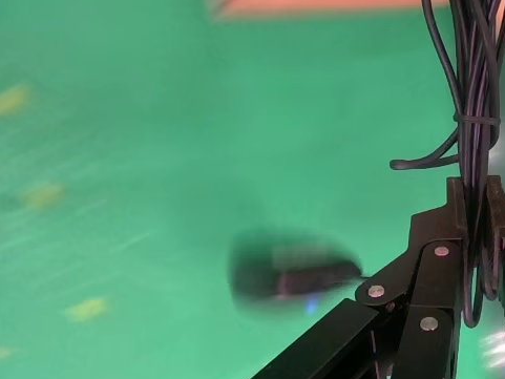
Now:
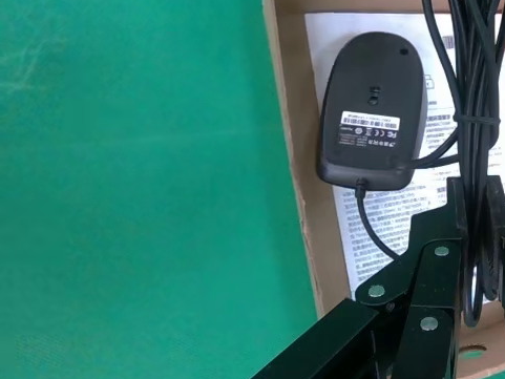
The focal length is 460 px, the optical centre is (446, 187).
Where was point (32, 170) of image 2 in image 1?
out of view
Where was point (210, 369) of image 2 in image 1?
out of view
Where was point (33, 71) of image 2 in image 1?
out of view
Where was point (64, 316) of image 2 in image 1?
out of view
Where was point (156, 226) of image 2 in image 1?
out of view
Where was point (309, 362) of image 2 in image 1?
on the gripper
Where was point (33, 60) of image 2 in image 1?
out of view
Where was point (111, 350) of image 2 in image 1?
out of view
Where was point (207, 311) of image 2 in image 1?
out of view
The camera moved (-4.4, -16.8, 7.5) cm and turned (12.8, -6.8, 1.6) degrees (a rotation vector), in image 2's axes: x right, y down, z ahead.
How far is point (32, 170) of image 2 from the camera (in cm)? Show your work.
Match in image 1: out of view, so can't triangulate
Estimated depth ≈ 21.7 cm
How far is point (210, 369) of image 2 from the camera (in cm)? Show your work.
Match in image 1: out of view, so can't triangulate
Estimated depth ≈ 24.5 cm
